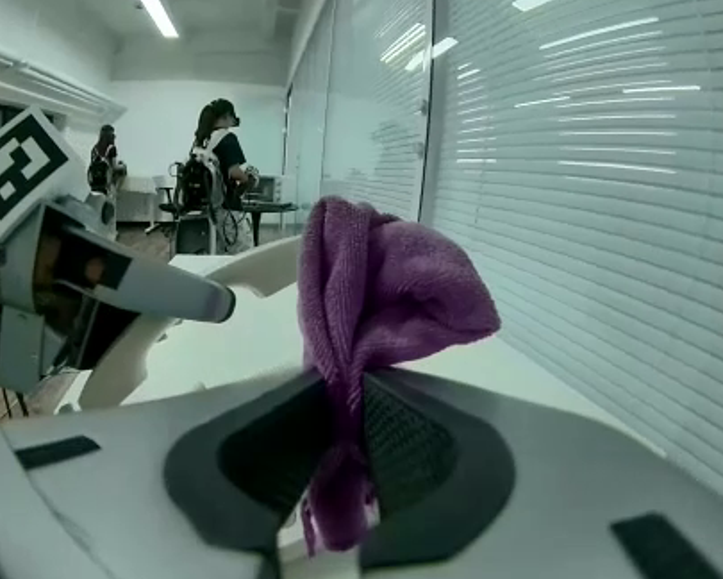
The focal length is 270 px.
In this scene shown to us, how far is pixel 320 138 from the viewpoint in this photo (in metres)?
1.521

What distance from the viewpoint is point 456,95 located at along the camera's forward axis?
0.478m

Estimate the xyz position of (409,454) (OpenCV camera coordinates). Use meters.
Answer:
(0.015, 0.053, 0.083)

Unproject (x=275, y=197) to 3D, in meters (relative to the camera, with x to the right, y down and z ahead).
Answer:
(-0.737, -0.771, 2.138)

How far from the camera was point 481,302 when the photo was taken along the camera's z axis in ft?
0.348

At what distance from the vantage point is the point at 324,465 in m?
0.111

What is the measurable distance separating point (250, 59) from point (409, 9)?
417.8 centimetres

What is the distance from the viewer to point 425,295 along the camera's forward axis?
106 mm

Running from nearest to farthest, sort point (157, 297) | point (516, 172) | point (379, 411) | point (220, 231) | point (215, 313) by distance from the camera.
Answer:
point (379, 411) → point (157, 297) → point (215, 313) → point (516, 172) → point (220, 231)

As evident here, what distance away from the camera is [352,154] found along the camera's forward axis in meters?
1.053

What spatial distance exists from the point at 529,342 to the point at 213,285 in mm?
462

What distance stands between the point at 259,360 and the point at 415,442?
30.3 cm

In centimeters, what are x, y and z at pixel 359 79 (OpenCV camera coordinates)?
(0.4, -87.5, 91.6)

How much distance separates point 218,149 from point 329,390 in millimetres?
1728

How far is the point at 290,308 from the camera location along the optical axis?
0.482 m

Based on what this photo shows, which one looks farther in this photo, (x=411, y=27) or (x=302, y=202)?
(x=302, y=202)

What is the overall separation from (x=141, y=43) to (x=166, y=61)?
0.581 meters

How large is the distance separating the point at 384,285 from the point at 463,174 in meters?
0.511

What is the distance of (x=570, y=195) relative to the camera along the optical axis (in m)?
0.321

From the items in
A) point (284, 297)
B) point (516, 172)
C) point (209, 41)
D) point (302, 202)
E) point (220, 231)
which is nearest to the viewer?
point (516, 172)

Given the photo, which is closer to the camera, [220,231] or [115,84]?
[220,231]

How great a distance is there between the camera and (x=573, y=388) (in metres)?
0.339
